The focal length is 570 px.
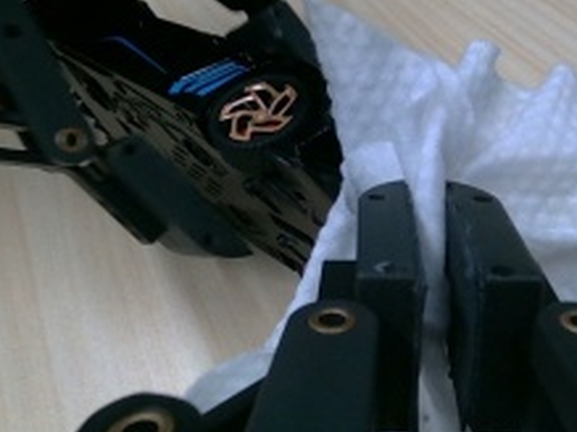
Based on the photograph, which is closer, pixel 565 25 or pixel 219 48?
pixel 219 48

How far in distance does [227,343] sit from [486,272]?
10.6 cm

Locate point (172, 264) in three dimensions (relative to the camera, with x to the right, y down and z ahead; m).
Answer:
(-0.035, 0.015, 0.185)

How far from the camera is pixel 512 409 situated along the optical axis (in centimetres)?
7.3

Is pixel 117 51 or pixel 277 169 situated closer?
pixel 277 169

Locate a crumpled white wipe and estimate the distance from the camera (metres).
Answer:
[546,164], 0.107 metres

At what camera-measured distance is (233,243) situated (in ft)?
0.508

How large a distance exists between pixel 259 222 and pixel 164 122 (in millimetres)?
36

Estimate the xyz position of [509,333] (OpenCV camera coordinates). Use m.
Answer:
(0.028, 0.015, 0.070)

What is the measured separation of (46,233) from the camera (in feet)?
0.686

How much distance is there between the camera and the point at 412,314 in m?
0.071

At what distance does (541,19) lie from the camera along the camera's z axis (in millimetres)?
206

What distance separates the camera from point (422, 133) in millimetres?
105

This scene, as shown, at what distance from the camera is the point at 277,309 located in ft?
0.541

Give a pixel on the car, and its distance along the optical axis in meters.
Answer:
(206, 122), 0.130 meters

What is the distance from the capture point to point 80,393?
16.7 centimetres

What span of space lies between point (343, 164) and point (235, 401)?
0.174 ft

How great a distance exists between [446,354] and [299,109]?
6.1 cm

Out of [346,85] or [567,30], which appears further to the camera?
[567,30]
